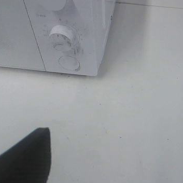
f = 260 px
* **required lateral move for the round button at [68, 62]:** Left
* **the round button at [68, 62] along-axis offset from the jaw tips:** 31.8 cm
